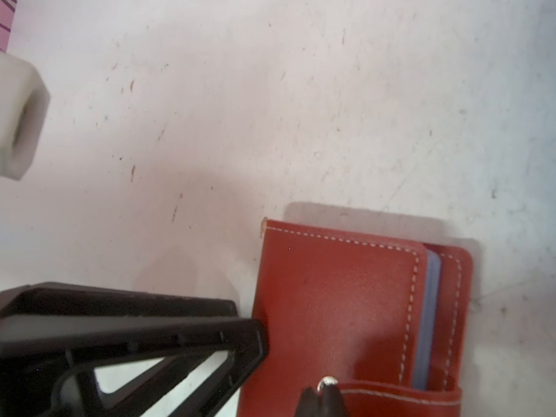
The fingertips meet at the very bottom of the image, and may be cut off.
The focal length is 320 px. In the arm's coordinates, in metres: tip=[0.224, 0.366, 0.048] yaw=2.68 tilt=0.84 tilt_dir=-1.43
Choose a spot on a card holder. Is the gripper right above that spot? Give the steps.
Card holder: at (338, 301)
Spot straight below the gripper: (360, 375)
Gap right in the image ≈ 0.001 m
Gap up in the image ≈ 0.026 m
Image right, in the arm's axes = (cos(yaw), sin(yaw)) = (cos(2.68), sin(2.68)) = (-0.895, 0.445)
Image up, in the arm's axes = (-sin(yaw), cos(yaw)) = (-0.445, -0.895)
Move = gap right × image right + gap up × image up = 0.001 × (-0.895, 0.445) + 0.026 × (-0.445, -0.895) = (-0.012, -0.023) m
Goal = tip + move = (0.224, 0.366) + (-0.012, -0.023) = (0.212, 0.343) m
Length of the move = √((-0.012)² + (-0.023)²) = 0.026 m
Lined up (within 0.02 m)? 0.026 ≥ 0.02, so no
